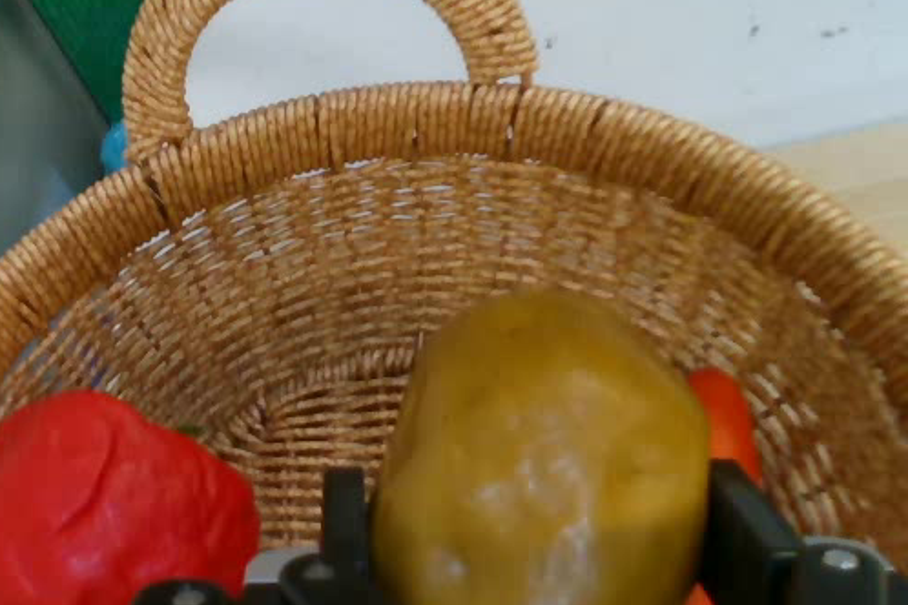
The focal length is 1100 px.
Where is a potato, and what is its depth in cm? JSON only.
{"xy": [544, 481], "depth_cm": 15.3}
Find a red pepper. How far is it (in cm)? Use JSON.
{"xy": [90, 529], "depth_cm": 25.0}
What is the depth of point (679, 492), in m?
0.16
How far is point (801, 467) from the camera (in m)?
0.27
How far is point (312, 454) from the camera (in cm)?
31.8
